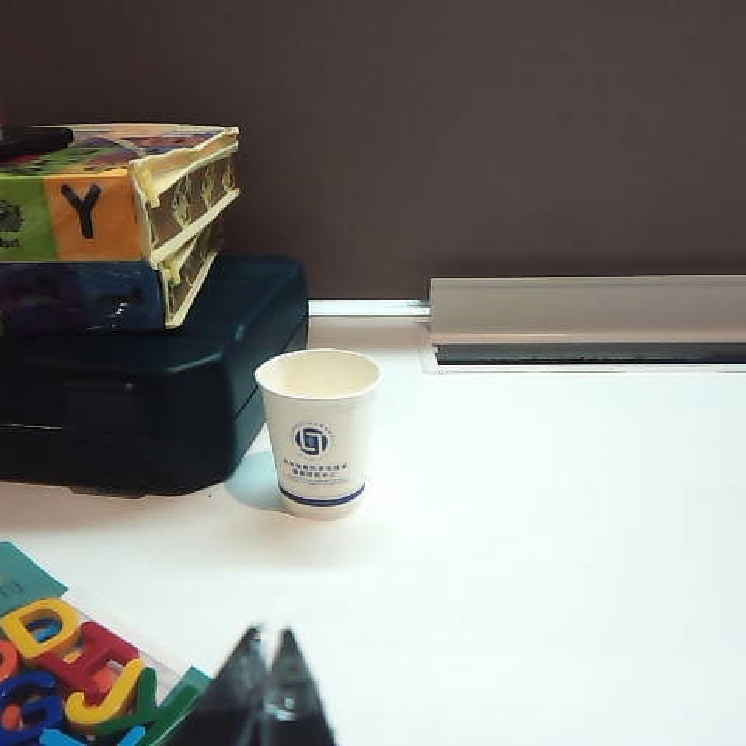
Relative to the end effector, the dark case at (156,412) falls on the left.
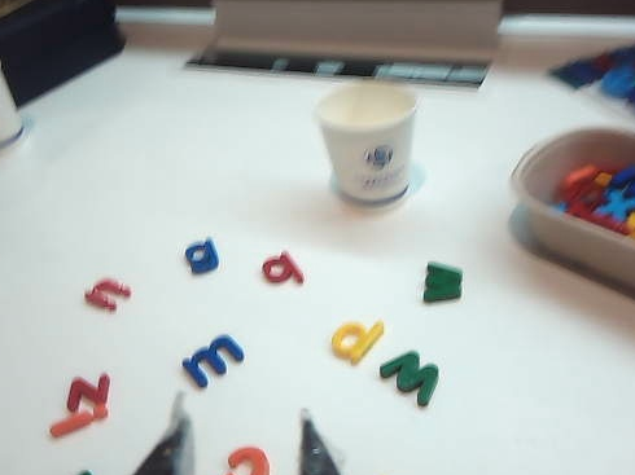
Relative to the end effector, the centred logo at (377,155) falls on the right.
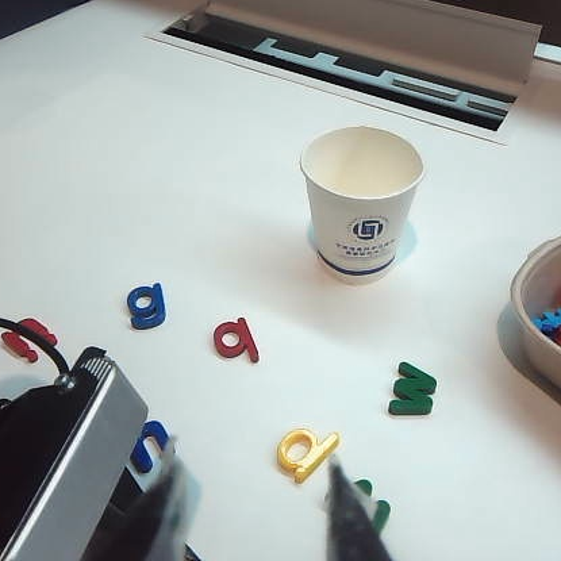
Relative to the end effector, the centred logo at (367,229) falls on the right.
